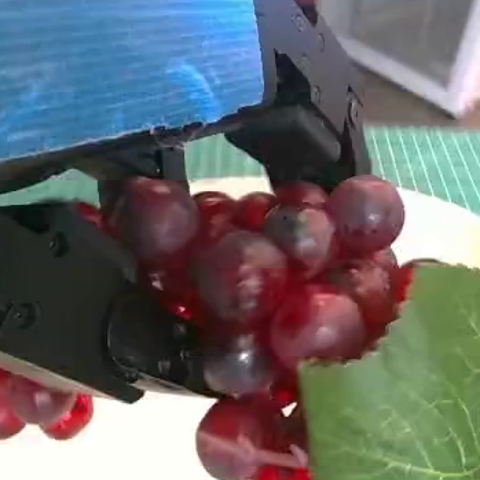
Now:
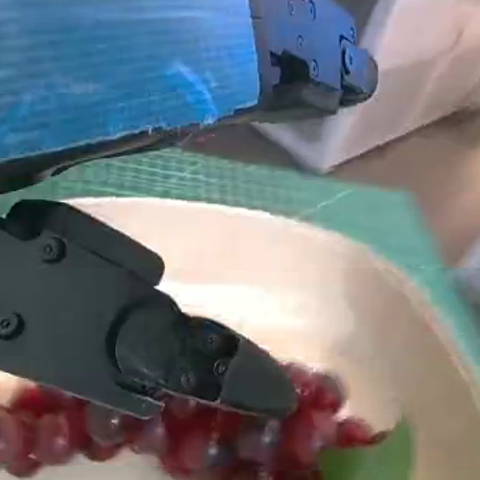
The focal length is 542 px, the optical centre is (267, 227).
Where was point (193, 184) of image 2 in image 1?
hidden
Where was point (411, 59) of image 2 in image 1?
out of view
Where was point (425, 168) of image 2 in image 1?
out of view
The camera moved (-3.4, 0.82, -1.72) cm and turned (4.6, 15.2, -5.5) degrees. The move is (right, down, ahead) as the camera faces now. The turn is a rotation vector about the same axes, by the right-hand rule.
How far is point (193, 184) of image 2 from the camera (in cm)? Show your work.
Match in image 1: hidden, so can't triangulate
Depth by eye ~ 38.7 cm
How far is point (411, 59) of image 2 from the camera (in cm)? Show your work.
Match in image 1: out of view, so can't triangulate
Depth by eye ~ 176.3 cm
